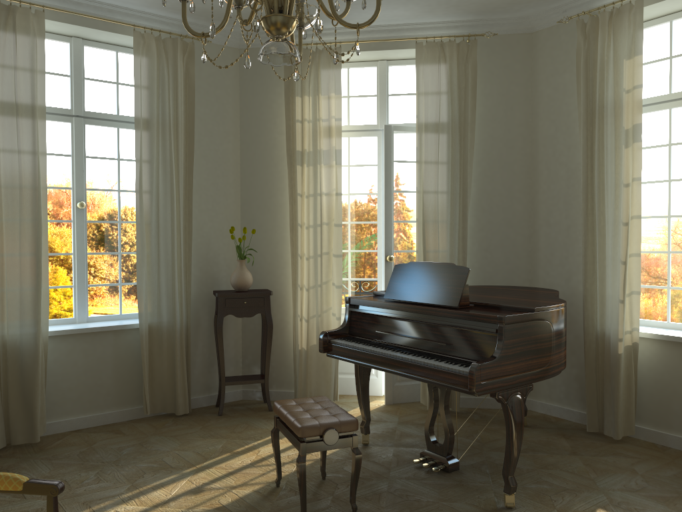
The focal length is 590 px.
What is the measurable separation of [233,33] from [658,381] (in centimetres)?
482

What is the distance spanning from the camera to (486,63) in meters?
5.50

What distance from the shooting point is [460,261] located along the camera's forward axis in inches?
212

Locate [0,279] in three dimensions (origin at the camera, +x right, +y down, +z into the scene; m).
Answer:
(-2.61, 0.18, 4.54)

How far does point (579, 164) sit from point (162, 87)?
370 centimetres

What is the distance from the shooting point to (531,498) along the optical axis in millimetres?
3633

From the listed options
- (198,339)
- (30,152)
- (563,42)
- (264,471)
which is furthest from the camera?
(198,339)

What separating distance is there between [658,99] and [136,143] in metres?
4.38

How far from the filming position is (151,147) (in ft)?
16.9

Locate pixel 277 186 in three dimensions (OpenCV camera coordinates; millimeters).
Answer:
(-627, -686, 5824)

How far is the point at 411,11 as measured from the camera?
5.21 metres

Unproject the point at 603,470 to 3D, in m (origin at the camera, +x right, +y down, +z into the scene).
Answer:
(1.80, 1.47, 4.07)

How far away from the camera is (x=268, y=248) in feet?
19.2

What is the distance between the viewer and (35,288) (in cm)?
456

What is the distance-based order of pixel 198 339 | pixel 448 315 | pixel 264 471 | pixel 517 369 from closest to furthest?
pixel 517 369 < pixel 448 315 < pixel 264 471 < pixel 198 339

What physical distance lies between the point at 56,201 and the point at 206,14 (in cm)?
211

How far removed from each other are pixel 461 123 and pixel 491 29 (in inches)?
36.6

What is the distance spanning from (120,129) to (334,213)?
213cm

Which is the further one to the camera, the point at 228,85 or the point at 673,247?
the point at 228,85

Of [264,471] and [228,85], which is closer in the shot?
[264,471]

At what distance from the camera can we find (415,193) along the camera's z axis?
5777 millimetres

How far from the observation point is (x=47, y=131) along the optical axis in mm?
5122

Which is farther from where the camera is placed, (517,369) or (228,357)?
(228,357)
